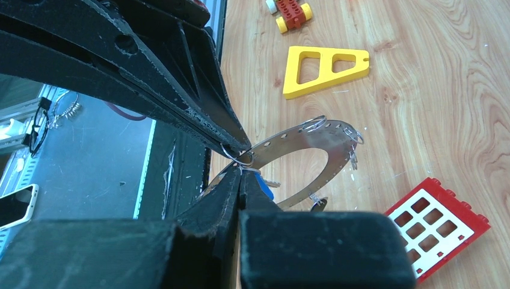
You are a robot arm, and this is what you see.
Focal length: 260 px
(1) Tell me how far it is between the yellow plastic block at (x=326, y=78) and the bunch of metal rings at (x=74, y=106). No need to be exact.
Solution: Approx. 612 millimeters
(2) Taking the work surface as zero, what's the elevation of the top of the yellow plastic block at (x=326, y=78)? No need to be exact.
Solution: Approx. 16 millimeters
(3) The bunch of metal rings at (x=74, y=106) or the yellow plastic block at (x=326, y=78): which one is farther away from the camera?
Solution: The bunch of metal rings
